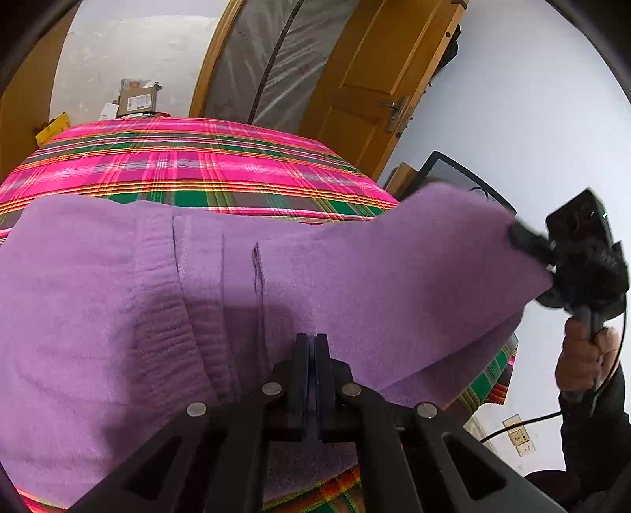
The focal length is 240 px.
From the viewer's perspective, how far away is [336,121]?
3.889ft

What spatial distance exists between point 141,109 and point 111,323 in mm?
1322

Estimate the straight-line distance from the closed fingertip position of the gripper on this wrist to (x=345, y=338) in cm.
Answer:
2.2

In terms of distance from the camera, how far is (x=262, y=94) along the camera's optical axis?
1322 millimetres

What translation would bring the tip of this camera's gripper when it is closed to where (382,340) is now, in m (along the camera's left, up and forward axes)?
(-0.044, -0.005, 0.013)

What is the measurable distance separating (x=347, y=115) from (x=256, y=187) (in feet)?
3.75

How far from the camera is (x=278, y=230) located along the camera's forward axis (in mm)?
190

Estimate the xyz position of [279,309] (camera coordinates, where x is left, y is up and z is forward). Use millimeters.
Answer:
(19, -19, 135)

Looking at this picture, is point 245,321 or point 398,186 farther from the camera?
point 398,186

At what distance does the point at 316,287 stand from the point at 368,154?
1009 millimetres

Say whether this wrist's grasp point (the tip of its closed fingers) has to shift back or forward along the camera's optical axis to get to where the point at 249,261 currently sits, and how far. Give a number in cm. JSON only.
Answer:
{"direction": "forward", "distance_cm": 2.2}

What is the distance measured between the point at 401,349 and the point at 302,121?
1.89 metres

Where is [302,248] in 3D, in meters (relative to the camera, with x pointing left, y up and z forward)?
(0.008, 0.021, 0.175)

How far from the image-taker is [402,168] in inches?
42.99

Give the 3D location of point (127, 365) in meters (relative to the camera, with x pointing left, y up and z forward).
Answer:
(0.077, -0.037, 0.074)

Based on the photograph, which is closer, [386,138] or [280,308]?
[280,308]

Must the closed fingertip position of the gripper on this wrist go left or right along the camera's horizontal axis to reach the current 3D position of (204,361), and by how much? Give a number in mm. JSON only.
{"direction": "left", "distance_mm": 50}

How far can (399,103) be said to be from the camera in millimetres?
760

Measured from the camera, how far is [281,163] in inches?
15.22

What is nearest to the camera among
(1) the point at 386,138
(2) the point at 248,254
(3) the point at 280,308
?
(3) the point at 280,308

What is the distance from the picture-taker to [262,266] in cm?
15.0

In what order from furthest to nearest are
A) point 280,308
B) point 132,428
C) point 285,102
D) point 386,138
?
1. point 285,102
2. point 386,138
3. point 280,308
4. point 132,428

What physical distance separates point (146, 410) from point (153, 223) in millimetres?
115

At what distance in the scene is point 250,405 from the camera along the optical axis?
6.7cm

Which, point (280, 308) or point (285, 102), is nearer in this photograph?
point (280, 308)

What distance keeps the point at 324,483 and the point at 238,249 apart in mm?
152

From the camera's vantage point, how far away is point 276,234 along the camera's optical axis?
0.606 ft
